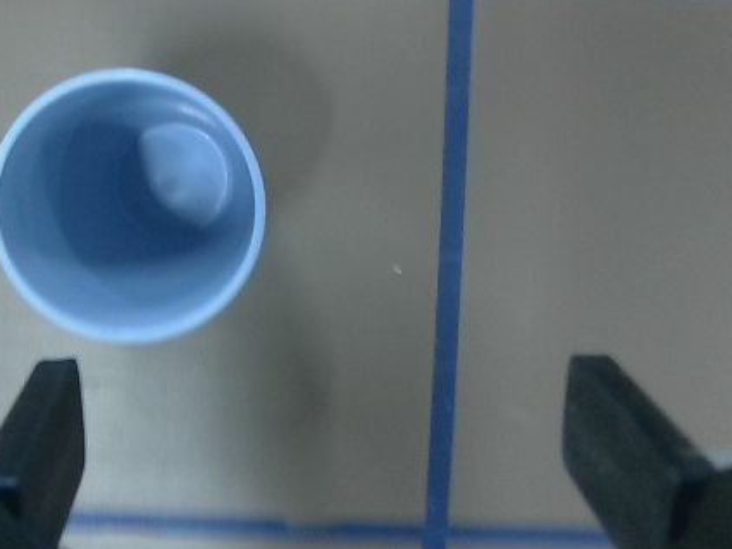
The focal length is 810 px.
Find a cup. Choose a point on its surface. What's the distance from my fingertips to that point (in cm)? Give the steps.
Where the fingertips would meet: pixel (321, 378), depth ≈ 15.9 cm
Cup: pixel (124, 202), depth ≈ 33.1 cm
Forward = object depth − fingertip depth = 33.1 − 15.9 = 17.2 cm
Right of the fingertips ≈ -6.9 cm
Down from the fingertips ≈ -3.1 cm
Straight-line distance = √(forward² + right² + down²) = √(17.2² + (-6.9)² + (-3.1)²) = 18.8 cm
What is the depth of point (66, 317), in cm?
23.5
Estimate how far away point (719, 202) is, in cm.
32.7
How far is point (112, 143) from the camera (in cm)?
32.4
